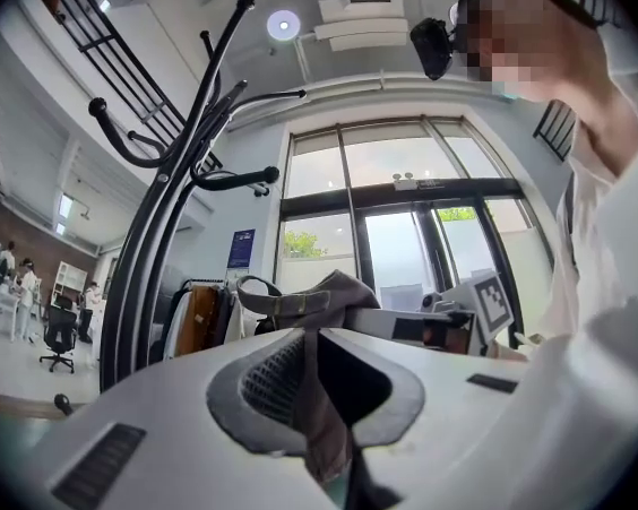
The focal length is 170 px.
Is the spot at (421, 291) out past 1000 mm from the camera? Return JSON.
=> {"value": true}
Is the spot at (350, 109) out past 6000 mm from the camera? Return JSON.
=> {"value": false}
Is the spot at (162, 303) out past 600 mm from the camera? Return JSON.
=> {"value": true}
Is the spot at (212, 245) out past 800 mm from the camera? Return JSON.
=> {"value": true}
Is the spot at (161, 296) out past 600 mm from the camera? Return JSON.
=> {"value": true}
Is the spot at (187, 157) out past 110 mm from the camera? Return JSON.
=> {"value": true}
